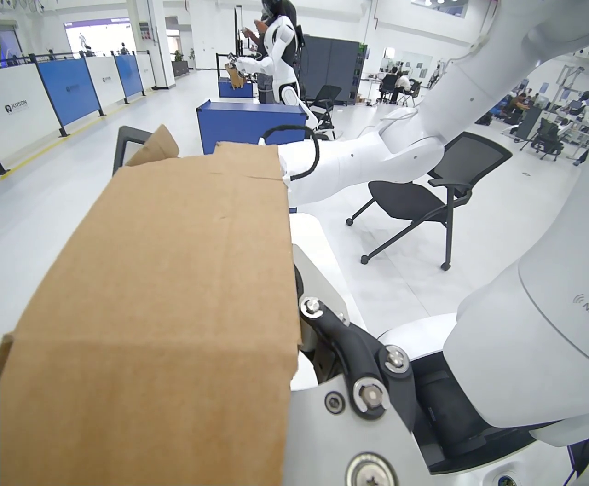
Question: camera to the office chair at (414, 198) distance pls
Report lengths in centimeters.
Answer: Estimated at 137.6 centimeters.

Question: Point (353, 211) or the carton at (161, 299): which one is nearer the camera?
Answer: the carton at (161, 299)

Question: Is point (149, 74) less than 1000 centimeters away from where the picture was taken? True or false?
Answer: True

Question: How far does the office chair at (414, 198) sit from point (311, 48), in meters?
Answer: About 5.371 meters.

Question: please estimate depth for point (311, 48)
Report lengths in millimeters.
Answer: Somewhere near 4728 millimeters.

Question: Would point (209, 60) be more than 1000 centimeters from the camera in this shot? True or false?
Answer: False

